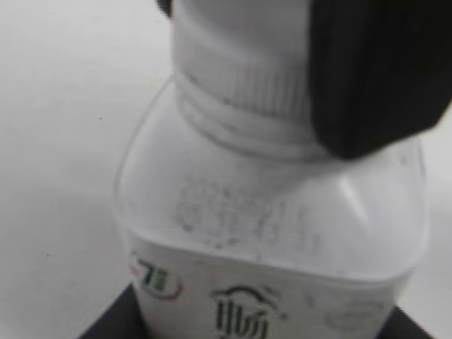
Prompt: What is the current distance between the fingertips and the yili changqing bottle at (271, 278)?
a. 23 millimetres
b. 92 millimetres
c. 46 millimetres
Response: c

